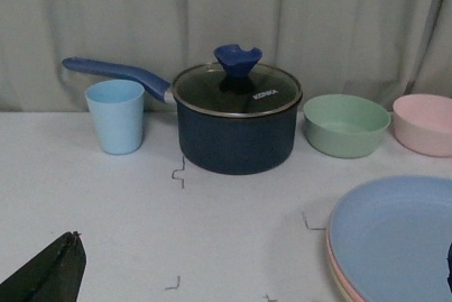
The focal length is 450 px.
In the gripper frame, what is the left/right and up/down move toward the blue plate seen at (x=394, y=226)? right: 17.8cm / down: 24.0cm
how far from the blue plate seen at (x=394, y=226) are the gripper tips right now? 41.2cm
